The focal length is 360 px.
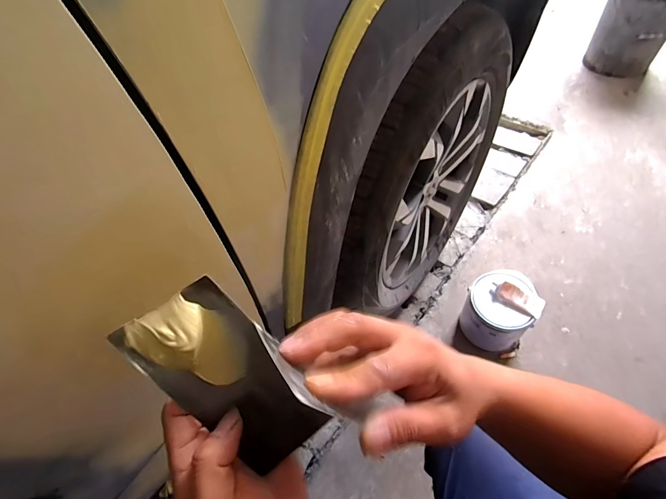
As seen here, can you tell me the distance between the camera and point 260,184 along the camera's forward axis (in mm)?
314

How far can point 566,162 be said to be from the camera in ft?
4.361

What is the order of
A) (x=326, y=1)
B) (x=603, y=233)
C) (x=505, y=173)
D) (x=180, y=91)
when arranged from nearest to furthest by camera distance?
(x=180, y=91) < (x=326, y=1) < (x=603, y=233) < (x=505, y=173)

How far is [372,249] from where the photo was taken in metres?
0.621

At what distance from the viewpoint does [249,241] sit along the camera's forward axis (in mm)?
343

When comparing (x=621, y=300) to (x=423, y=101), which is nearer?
(x=423, y=101)

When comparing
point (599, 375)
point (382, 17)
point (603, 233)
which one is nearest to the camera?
point (382, 17)

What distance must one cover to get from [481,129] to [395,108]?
0.483 m

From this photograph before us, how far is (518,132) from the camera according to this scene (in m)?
1.449

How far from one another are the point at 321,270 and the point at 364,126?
194mm

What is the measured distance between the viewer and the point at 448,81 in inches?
21.70

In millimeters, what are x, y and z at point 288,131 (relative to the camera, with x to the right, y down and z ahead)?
(-39, -102, 307)

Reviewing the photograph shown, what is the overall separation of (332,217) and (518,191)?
109.0cm

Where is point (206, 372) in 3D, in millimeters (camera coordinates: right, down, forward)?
(-80, 78, 226)

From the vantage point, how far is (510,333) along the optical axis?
33.40 inches

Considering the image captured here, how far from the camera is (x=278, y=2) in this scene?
24.4 centimetres

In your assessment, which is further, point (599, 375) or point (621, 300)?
point (621, 300)

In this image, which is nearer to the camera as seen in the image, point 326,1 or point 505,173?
point 326,1

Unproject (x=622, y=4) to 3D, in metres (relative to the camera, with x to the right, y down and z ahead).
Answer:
(1.151, -0.974, 1.413)

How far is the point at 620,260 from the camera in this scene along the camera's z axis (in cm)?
105.6

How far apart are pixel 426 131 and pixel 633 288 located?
0.871 metres

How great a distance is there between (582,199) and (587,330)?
502mm

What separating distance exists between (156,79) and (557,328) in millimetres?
1103
